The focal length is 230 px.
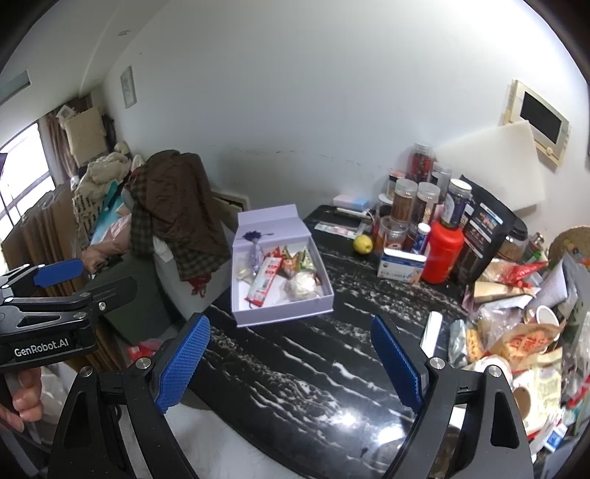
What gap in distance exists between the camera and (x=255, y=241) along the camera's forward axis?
61.7cm

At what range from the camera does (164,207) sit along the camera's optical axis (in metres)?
0.872

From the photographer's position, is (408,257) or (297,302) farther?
(408,257)

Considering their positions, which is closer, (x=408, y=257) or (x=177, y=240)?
(x=408, y=257)

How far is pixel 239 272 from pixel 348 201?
44.5 centimetres

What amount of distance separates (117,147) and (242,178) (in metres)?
1.910

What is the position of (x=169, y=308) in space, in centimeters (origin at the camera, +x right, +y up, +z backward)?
(-72.9, -34.2, -119.7)

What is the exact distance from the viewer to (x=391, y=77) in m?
0.459

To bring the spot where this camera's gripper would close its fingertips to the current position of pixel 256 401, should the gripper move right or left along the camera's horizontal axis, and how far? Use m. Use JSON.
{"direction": "left", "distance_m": 0.065}

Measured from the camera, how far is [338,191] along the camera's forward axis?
0.816m

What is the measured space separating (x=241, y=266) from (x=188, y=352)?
488mm

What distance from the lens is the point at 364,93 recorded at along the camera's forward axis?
542 mm

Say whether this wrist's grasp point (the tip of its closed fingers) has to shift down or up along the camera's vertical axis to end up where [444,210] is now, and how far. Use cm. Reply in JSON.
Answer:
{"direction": "up", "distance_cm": 13.4}

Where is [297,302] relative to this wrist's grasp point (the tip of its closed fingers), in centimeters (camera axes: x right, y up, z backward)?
(1.1, -6.8, -33.0)

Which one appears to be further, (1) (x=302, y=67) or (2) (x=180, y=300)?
(2) (x=180, y=300)

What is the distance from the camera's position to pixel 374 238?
2.209ft

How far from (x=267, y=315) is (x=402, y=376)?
41.4cm

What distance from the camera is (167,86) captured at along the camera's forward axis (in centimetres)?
95.8

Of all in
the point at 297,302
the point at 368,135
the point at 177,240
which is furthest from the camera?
the point at 177,240

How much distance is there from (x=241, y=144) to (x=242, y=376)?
932 mm

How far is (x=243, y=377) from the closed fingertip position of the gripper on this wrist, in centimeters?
34.7

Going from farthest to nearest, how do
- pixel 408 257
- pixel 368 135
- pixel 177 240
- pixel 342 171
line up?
1. pixel 177 240
2. pixel 342 171
3. pixel 368 135
4. pixel 408 257

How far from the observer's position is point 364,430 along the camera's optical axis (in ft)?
0.956

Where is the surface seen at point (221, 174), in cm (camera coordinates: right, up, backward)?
(-37.8, 42.1, -114.8)

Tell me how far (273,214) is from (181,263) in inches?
20.35

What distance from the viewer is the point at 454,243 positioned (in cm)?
43.5

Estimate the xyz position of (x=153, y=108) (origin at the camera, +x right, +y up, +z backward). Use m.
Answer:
(-0.982, 1.025, -1.159)
